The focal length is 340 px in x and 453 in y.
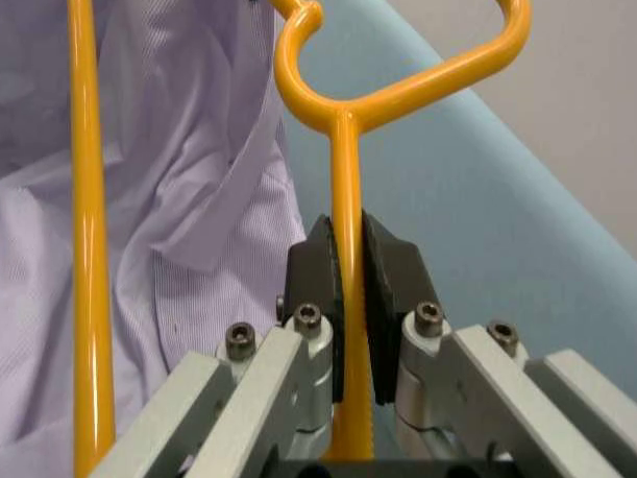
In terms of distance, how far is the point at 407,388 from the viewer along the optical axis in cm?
8.9

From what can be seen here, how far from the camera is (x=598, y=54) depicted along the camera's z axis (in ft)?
1.741

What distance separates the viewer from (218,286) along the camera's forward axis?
1.092 feet

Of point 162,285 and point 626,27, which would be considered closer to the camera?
point 162,285

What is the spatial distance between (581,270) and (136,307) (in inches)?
20.99

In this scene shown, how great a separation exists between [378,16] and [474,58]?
54.3cm

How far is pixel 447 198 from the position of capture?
534 mm

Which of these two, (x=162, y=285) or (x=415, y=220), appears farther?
(x=415, y=220)

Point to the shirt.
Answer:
(193, 199)

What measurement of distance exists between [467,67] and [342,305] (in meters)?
0.097

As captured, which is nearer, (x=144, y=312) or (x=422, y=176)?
(x=144, y=312)

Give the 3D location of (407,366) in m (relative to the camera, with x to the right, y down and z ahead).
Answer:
(0.023, 0.025, 0.088)

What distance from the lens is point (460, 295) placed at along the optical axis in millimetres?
517

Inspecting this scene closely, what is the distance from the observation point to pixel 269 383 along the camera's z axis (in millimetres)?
67

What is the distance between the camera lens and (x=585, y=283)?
44.8 cm

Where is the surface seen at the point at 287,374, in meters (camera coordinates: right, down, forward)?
(-0.007, 0.021, 0.070)

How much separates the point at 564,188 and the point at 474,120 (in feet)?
0.495

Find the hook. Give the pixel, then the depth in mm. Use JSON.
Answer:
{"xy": [425, 89], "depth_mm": 138}

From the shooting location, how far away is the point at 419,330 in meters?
0.086
